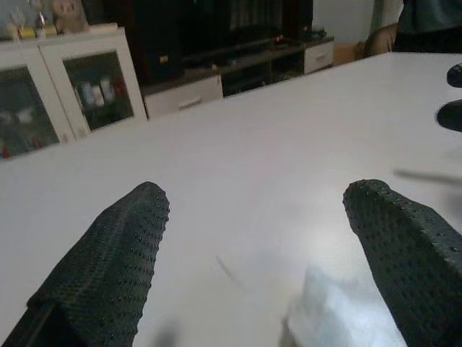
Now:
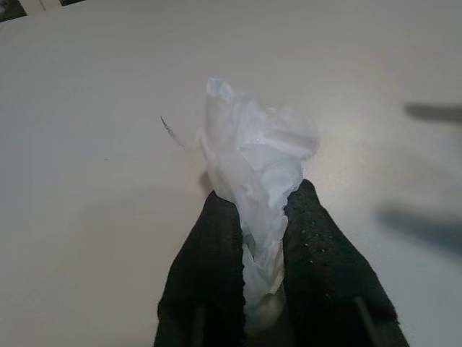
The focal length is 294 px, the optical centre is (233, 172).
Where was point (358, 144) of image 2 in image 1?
hidden
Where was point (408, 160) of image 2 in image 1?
hidden
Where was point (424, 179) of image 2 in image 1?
hidden
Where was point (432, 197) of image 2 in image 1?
hidden
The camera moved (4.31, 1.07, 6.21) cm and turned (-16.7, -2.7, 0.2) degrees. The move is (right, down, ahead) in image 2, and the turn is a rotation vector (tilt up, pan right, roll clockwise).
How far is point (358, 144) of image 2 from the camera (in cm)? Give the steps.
In image 1: hidden, so can't triangulate
Depth ≈ 15.6 cm
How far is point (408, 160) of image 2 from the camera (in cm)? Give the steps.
In image 1: hidden, so can't triangulate
Depth ≈ 14.5 cm
